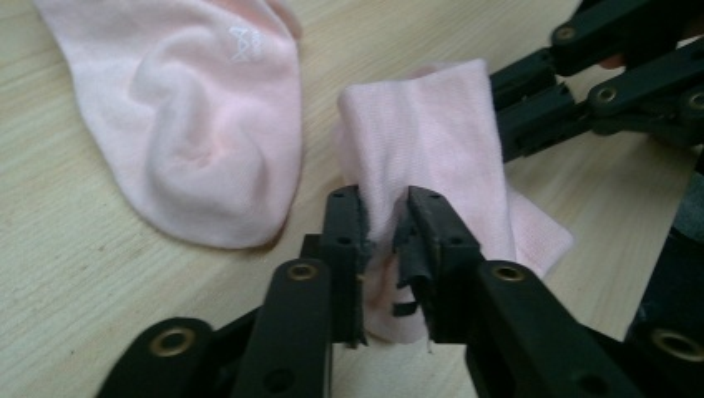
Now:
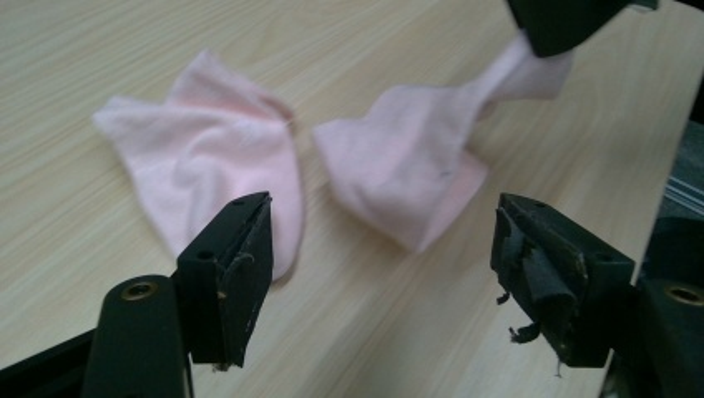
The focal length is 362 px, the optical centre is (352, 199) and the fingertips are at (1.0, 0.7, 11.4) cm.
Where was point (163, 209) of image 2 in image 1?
[113, 126]
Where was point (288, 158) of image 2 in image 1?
[291, 90]
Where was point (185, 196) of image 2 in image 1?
[147, 114]
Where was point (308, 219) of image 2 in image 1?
[304, 173]
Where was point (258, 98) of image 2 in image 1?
[266, 1]
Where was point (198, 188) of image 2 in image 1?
[167, 106]
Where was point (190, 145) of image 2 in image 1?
[161, 43]
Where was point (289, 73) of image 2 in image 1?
out of view
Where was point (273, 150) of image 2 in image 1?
[274, 75]
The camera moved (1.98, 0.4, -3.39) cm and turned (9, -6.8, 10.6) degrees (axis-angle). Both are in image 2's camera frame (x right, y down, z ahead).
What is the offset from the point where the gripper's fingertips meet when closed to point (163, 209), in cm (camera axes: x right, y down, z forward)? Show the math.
In image 1: (113, 126)
Lens distortion: small
Corrected for the turn = (113, 126) rotated by (-9, 6.8, -10.6) degrees = (169, 224)
Disparity in y = 224 − 209 = 15 px
Pixels from centre = 224 − 199 = 25 px
Depth = (focal length × move down − pixels from centre × move ahead) ÷ disparity = (362 × 0.4 − 25 × (-3.39)) ÷ 15 = (144.8 − (-84.75)) ÷ 15 = 229.55 ÷ 15 = 15.3 cm
Right of the camera = (x − centre x) × depth ÷ focal length = (163 − 352) × 15.3 ÷ 362 = -8.0 cm
Down from the camera = (y − centre y) × depth ÷ focal length = (209 − 199) × 15.3 ÷ 362 = 0.4 cm
From the fingertips = (right, down, depth) − fingertips = (-8.0, 0.4, 15.3) − (1.0, 0.7, 11.4) = (-9.0, -0.3, 3.9) cm
Would closing now pinch that exact spot? no
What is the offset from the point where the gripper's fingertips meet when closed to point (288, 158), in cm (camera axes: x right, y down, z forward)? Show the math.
In image 1: (291, 90)
Lens distortion: small
Corrected for the turn = (291, 90) rotated by (-9, 6.8, -10.6) degrees = (323, 159)
Disparity in x = 323 − 288 = 35 px
Pixels from centre = 323 − 352 = -29 px
Depth = (focal length × move right − pixels from centre × move ahead) ÷ disparity = (362 × 1.98 − (-29) × (-3.39)) ÷ 35 = (716.76 − 98.31) ÷ 35 = 618.45 ÷ 35 = 17.7 cm
Right of the camera = (x − centre x) × depth ÷ focal length = (288 − 352) × 17.7 ÷ 362 = -3.1 cm
Down from the camera = (y − centre y) × depth ÷ focal length = (158 − 199) × 17.7 ÷ 362 = -2.0 cm
From the fingertips = (right, down, depth) − fingertips = (-3.1, -2.0, 17.7) − (1.0, 0.7, 11.4) = (-4.1, -2.7, 6.3) cm
Would closing now pinch that exact spot? no
